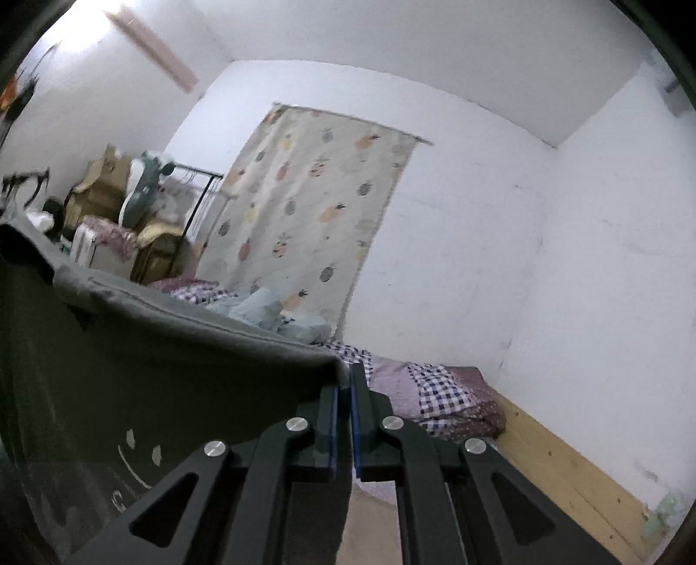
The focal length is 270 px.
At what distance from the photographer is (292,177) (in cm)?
164.7

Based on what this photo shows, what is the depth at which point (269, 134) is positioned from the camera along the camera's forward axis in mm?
1673

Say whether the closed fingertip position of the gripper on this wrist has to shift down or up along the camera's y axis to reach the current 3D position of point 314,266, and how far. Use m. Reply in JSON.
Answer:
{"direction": "up", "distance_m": 0.249}

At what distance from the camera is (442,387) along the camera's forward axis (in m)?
1.153

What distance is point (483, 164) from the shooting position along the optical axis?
4.963 feet

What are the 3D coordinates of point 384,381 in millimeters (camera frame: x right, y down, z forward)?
(184, 362, 1170)

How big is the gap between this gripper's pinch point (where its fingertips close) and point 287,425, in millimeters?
55

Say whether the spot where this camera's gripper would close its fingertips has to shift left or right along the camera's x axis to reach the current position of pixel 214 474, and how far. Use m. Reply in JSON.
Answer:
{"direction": "left", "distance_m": 0.035}

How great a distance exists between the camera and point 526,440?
832 millimetres

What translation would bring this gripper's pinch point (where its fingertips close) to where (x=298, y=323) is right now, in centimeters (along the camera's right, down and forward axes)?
(-20.9, 6.3, 109.0)

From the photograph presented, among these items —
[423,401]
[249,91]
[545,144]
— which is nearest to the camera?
[423,401]

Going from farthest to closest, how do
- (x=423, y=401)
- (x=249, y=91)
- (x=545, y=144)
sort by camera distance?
(x=249, y=91)
(x=545, y=144)
(x=423, y=401)

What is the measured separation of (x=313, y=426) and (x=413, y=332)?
1535 millimetres

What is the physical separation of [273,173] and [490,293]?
1.635 meters

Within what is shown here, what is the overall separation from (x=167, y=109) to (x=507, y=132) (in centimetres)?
295.8

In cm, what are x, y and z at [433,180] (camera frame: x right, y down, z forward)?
(58.8, -79.0, 154.9)

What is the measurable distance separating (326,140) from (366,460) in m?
1.950

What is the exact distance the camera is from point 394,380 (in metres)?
1.193

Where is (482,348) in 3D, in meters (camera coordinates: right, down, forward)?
(0.866, 0.292, 1.494)

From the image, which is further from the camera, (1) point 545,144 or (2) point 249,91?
(2) point 249,91

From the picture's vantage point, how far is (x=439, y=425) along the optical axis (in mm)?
1043

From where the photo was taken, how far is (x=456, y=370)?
4.472 feet

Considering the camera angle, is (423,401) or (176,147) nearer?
(423,401)

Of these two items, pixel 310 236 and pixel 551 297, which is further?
pixel 310 236

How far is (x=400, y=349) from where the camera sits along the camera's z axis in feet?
5.090

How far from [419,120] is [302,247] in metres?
1.264

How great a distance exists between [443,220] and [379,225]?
0.409 meters
